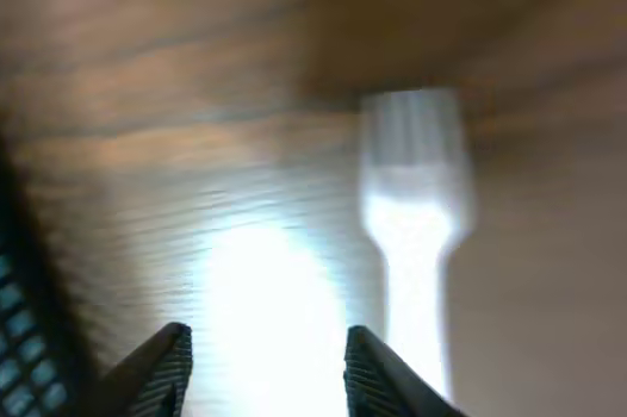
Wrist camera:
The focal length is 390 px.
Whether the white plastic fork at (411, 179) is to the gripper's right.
Yes
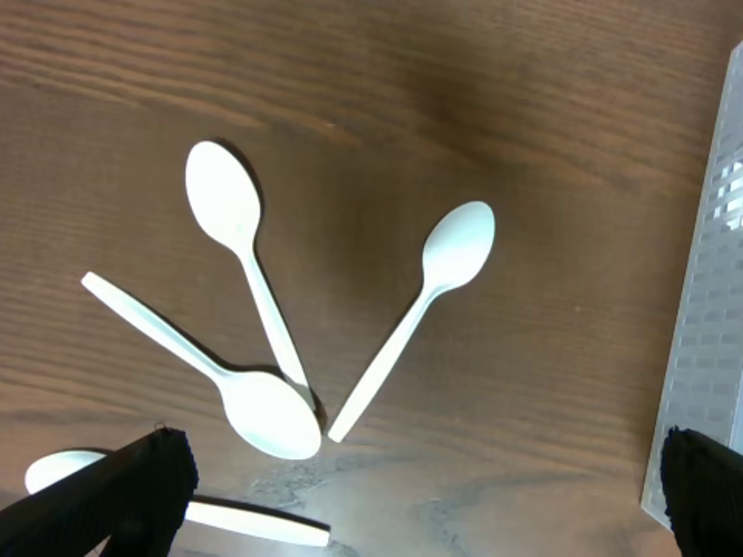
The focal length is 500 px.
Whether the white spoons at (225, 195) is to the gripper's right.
No
